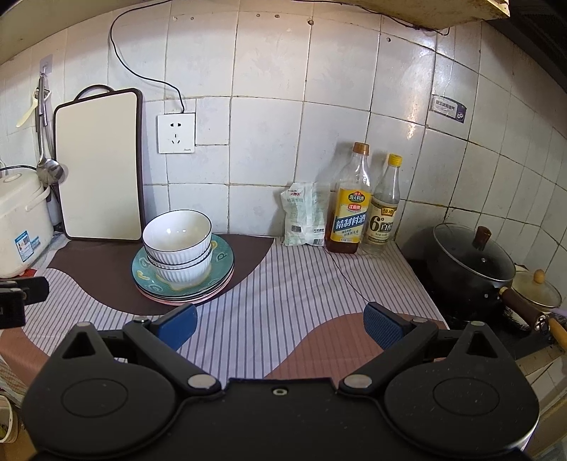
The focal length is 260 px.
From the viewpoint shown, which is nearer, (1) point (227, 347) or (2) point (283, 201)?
(1) point (227, 347)

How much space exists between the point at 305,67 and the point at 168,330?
1.721 ft

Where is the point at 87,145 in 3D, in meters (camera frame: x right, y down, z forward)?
(-0.449, -0.234, 0.464)

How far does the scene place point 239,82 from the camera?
453mm

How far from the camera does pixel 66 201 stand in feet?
1.684

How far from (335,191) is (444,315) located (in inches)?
15.33

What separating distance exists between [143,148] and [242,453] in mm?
627

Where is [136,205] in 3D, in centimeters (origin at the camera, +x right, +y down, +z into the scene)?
(-32.9, -9.1, 53.8)

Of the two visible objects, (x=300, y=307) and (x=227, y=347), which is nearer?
(x=227, y=347)

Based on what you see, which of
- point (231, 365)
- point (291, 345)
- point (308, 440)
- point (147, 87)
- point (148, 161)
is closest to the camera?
point (308, 440)

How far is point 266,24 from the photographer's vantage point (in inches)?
14.85

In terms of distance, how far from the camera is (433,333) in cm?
7.7

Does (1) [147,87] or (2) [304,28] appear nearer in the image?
(2) [304,28]

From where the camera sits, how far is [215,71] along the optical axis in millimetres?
434

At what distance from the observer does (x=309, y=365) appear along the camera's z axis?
1.184 feet

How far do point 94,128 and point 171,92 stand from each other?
0.666 ft

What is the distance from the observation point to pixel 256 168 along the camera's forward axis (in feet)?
1.866

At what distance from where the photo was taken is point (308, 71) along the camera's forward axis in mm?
443

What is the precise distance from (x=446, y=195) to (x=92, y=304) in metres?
0.881

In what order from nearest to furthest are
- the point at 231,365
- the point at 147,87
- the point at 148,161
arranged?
the point at 231,365 < the point at 147,87 < the point at 148,161

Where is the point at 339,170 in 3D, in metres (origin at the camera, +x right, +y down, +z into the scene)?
(0.136, -0.171, 0.575)

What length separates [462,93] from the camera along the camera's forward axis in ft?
1.489

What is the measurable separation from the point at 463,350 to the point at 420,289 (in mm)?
538
